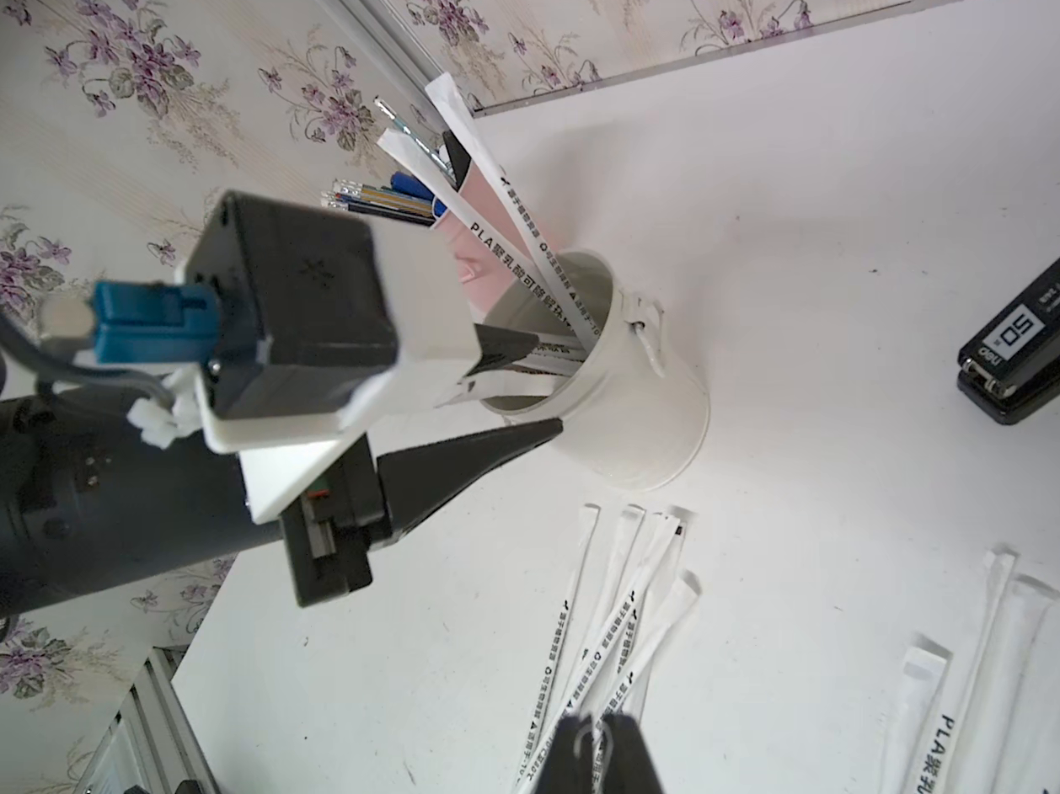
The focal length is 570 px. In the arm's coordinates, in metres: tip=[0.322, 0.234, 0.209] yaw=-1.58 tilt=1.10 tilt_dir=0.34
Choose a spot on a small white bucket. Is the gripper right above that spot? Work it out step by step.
Small white bucket: at (631, 407)
Spot straight below the gripper: (854, 769)
Error right in the picture: about -0.060 m
Error up in the picture: about 0.151 m
Picture right, in the arm's axes = (cos(yaw), sin(yaw)) = (cos(-1.58), sin(-1.58)) = (-0.009, -1.000)
Picture up, in the arm's axes = (-sin(yaw), cos(yaw)) = (1.000, -0.009)
Move = error right * picture right + error up * picture up = -0.060 * (-0.009, -1.000) + 0.151 * (1.000, -0.009) = (0.152, 0.059) m
Goal = tip + move = (0.322, 0.234) + (0.152, 0.059) = (0.474, 0.293) m
Length of the move = sqrt(0.152^2 + 0.059^2) = 0.163 m
Lined up (within 0.02 m)? 0.163 >= 0.02, so no
